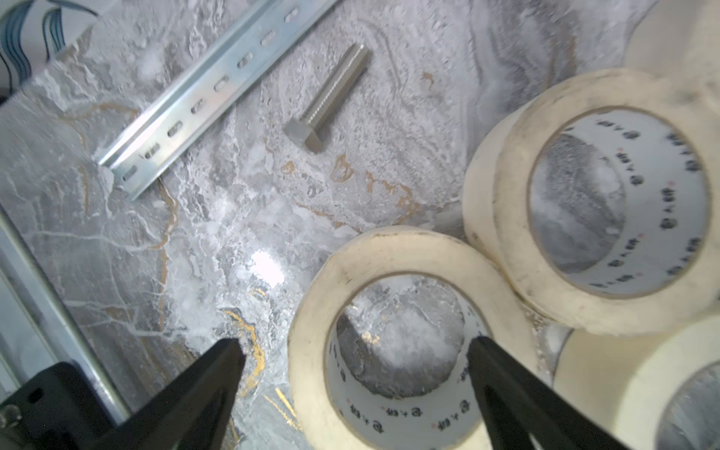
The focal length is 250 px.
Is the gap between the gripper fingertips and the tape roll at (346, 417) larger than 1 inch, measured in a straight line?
Yep
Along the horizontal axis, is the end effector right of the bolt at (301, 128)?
Yep
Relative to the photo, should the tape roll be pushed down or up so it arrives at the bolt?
up
